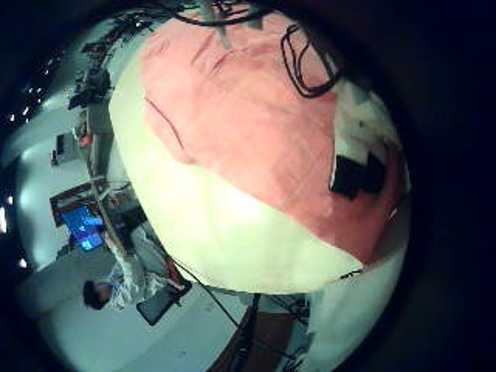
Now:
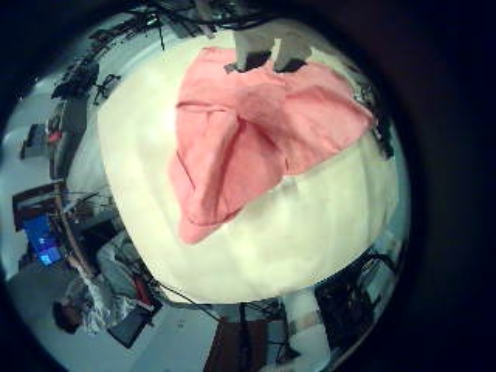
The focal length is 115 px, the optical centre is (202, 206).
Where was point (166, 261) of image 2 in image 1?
[173, 233]
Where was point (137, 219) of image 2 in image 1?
[146, 192]
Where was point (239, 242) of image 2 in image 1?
[241, 208]
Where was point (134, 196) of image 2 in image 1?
[141, 170]
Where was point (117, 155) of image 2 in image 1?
[126, 138]
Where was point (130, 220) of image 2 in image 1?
[142, 194]
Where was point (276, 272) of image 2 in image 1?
[298, 258]
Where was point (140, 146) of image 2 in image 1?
[139, 123]
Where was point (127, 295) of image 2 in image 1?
[158, 273]
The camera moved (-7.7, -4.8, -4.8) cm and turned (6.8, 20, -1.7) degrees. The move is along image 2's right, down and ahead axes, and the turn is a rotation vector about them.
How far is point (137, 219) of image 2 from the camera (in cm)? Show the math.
In image 1: (146, 192)
Lens distortion: too large to triangulate
Depth ~ 28.3 cm
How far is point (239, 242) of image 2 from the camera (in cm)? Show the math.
In image 1: (241, 208)
Lens distortion: small
Without the rotation = (241, 208) rotated by (-6.8, -20, 1.7) degrees = (199, 222)
Parallax in x = 199 - 239 = -40 px
Pixels from centre = 199 - 202 = -3 px
Depth = (focal length * move right - pixels from centre * move ahead) / parallax = (115 * (-7.7) - (-3) * (-4.8)) / (-40) = (-885.5 - 14.4) / (-40) = -899.9 / (-40) = 22.5 cm
